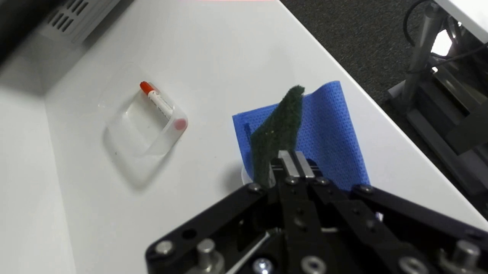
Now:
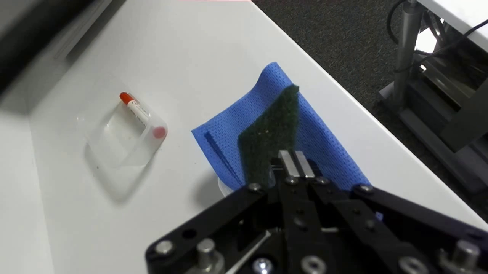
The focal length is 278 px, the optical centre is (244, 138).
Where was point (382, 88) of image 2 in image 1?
[391, 86]
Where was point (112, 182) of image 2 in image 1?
[130, 169]
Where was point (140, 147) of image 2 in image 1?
[161, 138]
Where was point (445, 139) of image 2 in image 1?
[450, 141]
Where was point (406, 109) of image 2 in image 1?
[413, 110]
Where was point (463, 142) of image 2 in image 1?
[468, 146]
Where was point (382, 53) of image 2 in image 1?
[393, 51]
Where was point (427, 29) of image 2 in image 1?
[444, 30]
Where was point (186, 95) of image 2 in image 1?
[208, 89]
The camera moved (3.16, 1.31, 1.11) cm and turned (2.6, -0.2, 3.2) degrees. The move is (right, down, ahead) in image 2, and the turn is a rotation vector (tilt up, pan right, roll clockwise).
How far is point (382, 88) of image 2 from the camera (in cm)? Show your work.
In image 1: (391, 86)
Lens distortion: small
Without the rotation = (391, 86) rotated by (-2.6, 0.2, -3.2) degrees = (388, 91)
Shift in x = 388 − 382 = 6 px, too small to triangulate
Depth by eye ≈ 117.3 cm
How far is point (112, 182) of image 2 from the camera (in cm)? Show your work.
In image 1: (130, 169)
Lens distortion: small
Without the rotation = (130, 169) rotated by (-2.6, 0.2, -3.2) degrees = (133, 188)
Shift in x = 133 − 112 = 21 px
Pixels from centre = 133 − 244 = -111 px
Depth = (focal length × move right − pixels from centre × move ahead) ÷ shift = (278 × 3.16 − (-111) × 1.11) ÷ 21 = (878.48 − (-123.21)) ÷ 21 = 1001.69 ÷ 21 = 47.7 cm
